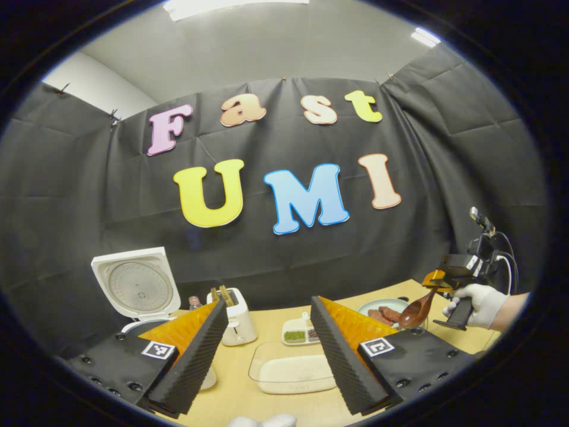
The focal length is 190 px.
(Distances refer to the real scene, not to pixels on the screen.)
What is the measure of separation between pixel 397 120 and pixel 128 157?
177.6 cm

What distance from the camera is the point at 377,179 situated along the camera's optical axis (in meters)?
0.94

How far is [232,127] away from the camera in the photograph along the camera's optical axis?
922 mm

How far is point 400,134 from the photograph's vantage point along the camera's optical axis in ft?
3.17

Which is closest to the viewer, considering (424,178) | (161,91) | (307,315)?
(307,315)

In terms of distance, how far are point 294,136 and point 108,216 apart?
4.062ft

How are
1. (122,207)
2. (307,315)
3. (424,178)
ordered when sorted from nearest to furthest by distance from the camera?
1. (307,315)
2. (122,207)
3. (424,178)

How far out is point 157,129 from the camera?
879mm

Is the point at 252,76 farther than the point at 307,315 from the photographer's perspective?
Yes

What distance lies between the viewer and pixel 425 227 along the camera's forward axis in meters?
0.93

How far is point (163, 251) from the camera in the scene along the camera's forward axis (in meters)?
0.48

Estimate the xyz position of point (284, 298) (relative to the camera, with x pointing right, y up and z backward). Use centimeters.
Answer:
(0.7, -51.0, -90.8)

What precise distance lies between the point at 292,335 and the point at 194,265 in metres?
0.62

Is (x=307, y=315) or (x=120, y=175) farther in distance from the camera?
(x=120, y=175)

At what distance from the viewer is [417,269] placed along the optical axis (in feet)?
3.00

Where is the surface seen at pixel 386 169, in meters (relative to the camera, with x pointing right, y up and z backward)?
(0.588, 0.281, -0.949)

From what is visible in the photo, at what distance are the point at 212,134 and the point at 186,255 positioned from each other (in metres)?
0.76

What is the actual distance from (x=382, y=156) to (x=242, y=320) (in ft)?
3.72

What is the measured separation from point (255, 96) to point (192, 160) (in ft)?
1.95

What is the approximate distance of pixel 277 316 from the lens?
73.0cm

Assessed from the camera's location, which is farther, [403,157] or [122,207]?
[403,157]

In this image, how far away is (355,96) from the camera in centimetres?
98.4

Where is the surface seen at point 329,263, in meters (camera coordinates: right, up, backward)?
(0.235, -0.291, -0.926)
